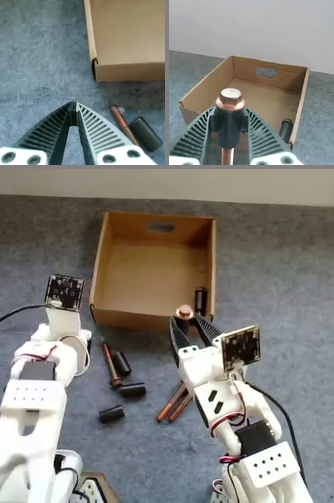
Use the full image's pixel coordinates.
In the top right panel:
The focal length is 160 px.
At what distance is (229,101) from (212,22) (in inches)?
16.22

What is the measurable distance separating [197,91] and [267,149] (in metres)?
0.226

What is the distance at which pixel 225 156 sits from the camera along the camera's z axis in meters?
0.128

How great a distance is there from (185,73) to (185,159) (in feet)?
1.376

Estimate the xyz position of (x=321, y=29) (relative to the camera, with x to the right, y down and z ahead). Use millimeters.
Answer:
(163, -123, 371)

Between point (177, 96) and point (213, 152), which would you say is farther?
point (177, 96)

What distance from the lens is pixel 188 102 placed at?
0.264 meters

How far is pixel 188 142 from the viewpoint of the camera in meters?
0.084

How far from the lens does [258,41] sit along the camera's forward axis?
44.0cm

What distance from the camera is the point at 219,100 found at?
111mm

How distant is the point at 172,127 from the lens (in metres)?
0.293

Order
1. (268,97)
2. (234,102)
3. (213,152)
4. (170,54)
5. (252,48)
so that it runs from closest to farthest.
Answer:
(234,102)
(213,152)
(268,97)
(252,48)
(170,54)

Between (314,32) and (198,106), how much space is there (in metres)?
0.312

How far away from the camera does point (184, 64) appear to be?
1.620 feet

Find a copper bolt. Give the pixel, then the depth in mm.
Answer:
[230,98], 105 mm

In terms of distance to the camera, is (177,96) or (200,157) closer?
(200,157)

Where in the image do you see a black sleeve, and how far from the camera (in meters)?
(228, 130), 0.113 meters

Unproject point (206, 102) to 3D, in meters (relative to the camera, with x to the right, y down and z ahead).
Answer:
(-0.093, 0.042, 0.316)

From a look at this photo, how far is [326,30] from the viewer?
0.369 metres
